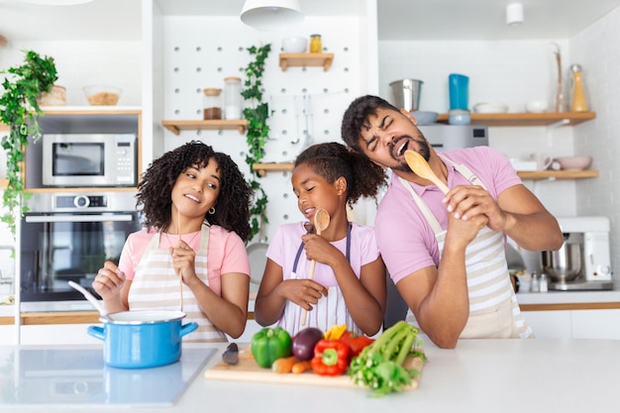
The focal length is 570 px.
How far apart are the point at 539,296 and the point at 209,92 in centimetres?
203

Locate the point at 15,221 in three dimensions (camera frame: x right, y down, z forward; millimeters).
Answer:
(-1492, 75, 2873)

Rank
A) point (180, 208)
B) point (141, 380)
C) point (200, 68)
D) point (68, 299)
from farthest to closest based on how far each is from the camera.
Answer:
1. point (200, 68)
2. point (68, 299)
3. point (180, 208)
4. point (141, 380)

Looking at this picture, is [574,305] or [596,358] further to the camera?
[574,305]

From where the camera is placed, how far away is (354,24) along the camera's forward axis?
3.34 meters

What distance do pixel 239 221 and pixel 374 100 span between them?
59cm

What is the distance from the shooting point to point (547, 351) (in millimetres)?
1211

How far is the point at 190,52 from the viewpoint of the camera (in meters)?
3.34

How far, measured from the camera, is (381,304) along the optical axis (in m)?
1.61

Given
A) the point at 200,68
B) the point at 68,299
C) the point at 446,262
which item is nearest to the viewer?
the point at 446,262

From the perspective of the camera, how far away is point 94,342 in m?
2.63

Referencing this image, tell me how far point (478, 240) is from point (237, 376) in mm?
803

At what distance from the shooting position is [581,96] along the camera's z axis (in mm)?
3389

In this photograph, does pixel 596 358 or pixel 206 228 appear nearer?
pixel 596 358

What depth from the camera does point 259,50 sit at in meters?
3.25

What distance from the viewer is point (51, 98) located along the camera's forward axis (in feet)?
9.57

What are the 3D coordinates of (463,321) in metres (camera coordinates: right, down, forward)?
(0.35, 0.26, 1.29)

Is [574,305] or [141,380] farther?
[574,305]

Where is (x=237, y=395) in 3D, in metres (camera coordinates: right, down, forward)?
(-0.12, 0.31, 0.92)

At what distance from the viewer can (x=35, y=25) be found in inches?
126

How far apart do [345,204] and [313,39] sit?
5.56 feet

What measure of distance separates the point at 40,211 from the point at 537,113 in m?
2.79

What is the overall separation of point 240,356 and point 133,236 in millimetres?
752
